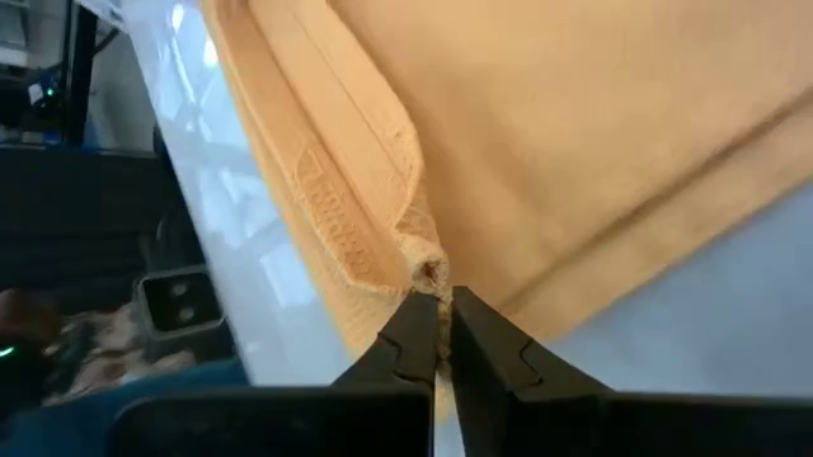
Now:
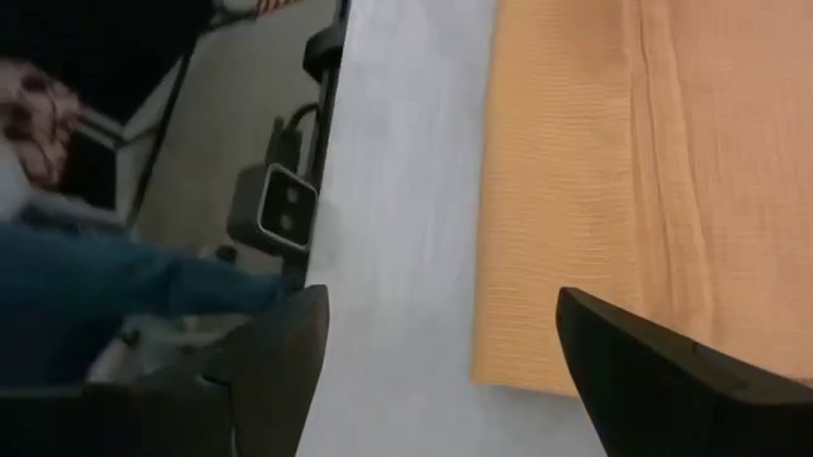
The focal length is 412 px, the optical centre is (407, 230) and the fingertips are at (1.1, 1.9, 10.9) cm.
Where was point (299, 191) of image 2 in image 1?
[186, 280]
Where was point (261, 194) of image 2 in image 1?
[143, 309]
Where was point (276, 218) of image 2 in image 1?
[174, 317]
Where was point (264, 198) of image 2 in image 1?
[147, 308]
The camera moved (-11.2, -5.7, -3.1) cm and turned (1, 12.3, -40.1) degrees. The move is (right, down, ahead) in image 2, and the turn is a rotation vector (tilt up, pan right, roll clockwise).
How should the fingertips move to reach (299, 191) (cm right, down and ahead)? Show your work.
Match in image 1: (186, 280)
Lens distortion: small
With the camera's turn undone = (186, 280) rotated by (-1, -12.3, 40.1) degrees = (84, 84)
Shift in x = 84 - 299 = -215 px
Pixels from centre = 84 - 407 = -323 px
Depth = (focal length * move right - pixels from centre * move ahead) / shift = (412 * (-11.2) - (-323) * (-3.1)) / (-215) = (-4614.4 - 1001.3) / (-215) = -5615.7 / (-215) = 26.1 cm
Right of the camera = (x - centre x) * depth / focal length = (299 - 407) * 26.1 / 412 = -6.8 cm
Down from the camera = (y - centre y) * depth / focal length = (191 - 230) * 26.1 / 412 = -2.5 cm
Offset = (right, down, depth) - fingertips = (-6.8, -2.5, 26.1) - (1.1, 1.9, 10.9) = (-7.9, -4.4, 15.2) cm
Between the fingers? no
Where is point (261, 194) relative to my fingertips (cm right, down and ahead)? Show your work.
Match in image 1: (143, 309)
Lens distortion: small
With the camera's turn undone = (143, 309) rotated by (-1, -12.3, 40.1) degrees = (14, 73)
Shift in x = 14 - 261 = -247 px
Pixels from centre = 14 - 407 = -393 px
Depth = (focal length * move right - pixels from centre * move ahead) / shift = (412 * (-11.2) - (-393) * (-3.1)) / (-247) = (-4614.4 - 1218.3) / (-247) = -5832.7 / (-247) = 23.6 cm
Right of the camera = (x - centre x) * depth / focal length = (261 - 407) * 23.6 / 412 = -8.4 cm
Down from the camera = (y - centre y) * depth / focal length = (194 - 230) * 23.6 / 412 = -2.1 cm
Offset = (right, down, depth) - fingertips = (-8.4, -2.1, 23.6) - (1.1, 1.9, 10.9) = (-9.5, -4.0, 12.7) cm
Between the fingers? no
